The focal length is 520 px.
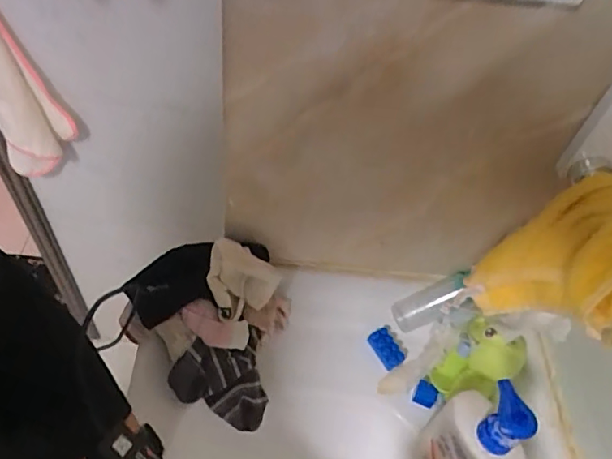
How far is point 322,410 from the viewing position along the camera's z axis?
0.66 meters

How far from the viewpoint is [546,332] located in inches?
23.09

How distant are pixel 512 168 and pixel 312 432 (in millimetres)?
388

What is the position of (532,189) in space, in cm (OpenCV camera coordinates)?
(22.7, -4.1, 54.6)

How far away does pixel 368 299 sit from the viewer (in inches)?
27.73

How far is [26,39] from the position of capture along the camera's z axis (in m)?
0.67

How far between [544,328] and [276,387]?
0.32 meters

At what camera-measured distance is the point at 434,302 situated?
26.63 inches

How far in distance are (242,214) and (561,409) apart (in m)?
0.41

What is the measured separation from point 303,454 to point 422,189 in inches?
13.77

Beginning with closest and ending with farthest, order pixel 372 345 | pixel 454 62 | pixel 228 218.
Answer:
pixel 454 62, pixel 228 218, pixel 372 345

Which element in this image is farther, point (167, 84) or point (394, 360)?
point (167, 84)

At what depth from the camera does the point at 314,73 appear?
480 millimetres

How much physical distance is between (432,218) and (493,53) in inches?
8.56

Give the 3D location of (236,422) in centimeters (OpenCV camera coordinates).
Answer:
(-8.5, 23.4, 63.0)

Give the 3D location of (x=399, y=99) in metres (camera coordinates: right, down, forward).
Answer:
(0.087, -0.123, 0.490)

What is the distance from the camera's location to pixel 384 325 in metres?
0.70

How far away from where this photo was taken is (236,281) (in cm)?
61.6

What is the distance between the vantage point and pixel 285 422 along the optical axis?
65.5cm

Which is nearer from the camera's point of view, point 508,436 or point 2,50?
point 508,436

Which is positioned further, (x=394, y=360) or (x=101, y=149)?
(x=101, y=149)

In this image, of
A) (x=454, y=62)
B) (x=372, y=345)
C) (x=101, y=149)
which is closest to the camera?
(x=454, y=62)

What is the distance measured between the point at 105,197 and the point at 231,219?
0.42 m
